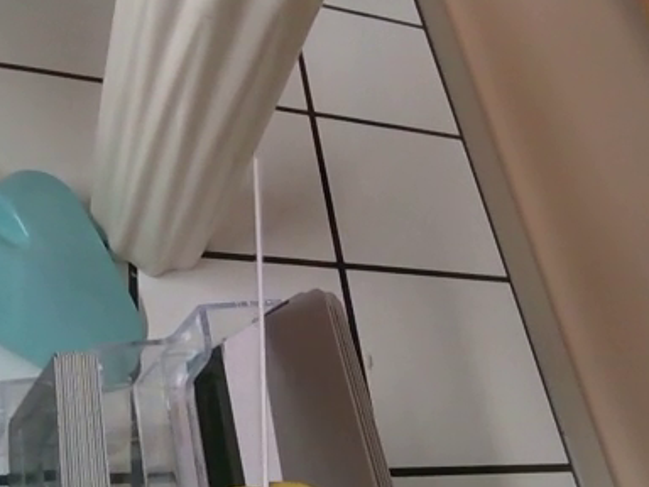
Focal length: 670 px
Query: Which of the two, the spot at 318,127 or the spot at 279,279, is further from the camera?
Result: the spot at 318,127
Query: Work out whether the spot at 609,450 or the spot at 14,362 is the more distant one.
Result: the spot at 609,450
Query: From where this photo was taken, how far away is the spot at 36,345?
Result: approximately 230 mm
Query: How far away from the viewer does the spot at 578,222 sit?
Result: approximately 385 mm
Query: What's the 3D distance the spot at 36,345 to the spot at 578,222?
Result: approximately 292 mm
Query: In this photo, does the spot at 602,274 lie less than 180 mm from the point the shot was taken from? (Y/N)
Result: N
